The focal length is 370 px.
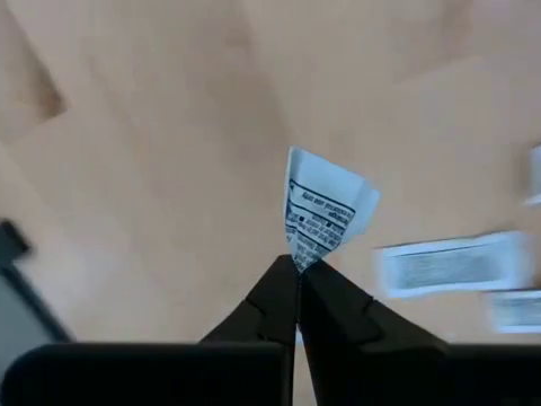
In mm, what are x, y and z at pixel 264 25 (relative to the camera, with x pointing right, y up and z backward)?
(-3, 69, -141)

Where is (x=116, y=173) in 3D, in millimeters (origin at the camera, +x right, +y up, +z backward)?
(-76, 15, -176)

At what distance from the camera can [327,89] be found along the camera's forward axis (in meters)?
0.15

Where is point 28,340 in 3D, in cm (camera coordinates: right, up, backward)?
(-16.3, -9.3, -23.8)

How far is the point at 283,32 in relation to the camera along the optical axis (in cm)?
14.1

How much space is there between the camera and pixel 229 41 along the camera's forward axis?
0.475ft

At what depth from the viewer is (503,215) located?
163 millimetres

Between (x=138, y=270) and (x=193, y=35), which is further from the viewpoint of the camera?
(x=138, y=270)

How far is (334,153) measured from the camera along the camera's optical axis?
0.16m

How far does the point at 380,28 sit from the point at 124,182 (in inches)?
5.21

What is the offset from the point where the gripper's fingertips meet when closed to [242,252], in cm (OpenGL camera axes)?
(-2.1, -0.6, -7.8)

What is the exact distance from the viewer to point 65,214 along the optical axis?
0.625 ft

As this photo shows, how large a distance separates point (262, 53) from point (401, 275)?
0.404ft

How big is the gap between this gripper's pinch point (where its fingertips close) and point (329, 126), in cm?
7.1

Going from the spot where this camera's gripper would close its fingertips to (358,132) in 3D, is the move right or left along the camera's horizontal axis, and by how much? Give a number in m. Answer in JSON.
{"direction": "right", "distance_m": 0.030}

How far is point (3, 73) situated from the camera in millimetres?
161

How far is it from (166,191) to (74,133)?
5.1cm

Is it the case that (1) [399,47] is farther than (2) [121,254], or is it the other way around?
(2) [121,254]

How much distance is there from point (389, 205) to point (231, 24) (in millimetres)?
102

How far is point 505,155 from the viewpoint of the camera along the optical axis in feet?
0.50

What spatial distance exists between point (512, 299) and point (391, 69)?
0.419 ft

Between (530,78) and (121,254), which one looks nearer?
(530,78)

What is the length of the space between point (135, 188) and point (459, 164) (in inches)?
5.84

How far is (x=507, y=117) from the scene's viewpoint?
14.6 cm

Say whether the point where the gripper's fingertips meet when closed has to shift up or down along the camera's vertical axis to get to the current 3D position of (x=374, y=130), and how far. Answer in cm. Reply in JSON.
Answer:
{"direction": "up", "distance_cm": 4.9}
